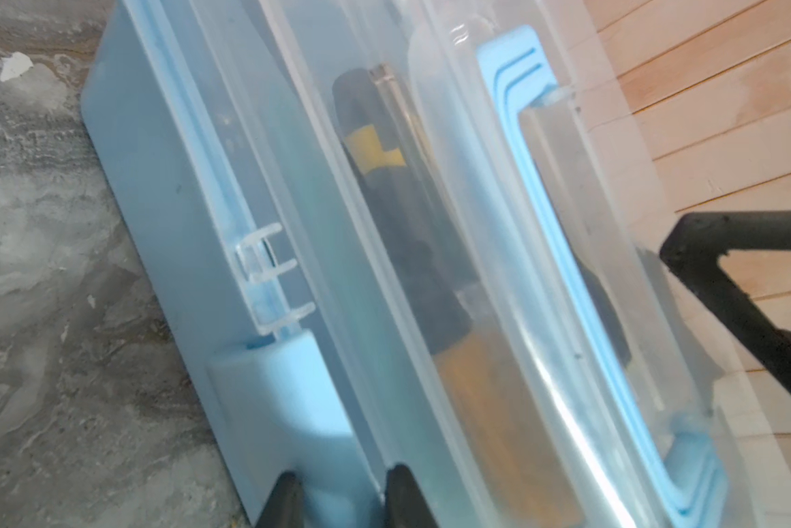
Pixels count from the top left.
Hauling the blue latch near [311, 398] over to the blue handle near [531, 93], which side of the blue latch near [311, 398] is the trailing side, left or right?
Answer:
left
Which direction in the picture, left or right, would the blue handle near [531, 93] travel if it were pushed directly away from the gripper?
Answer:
right
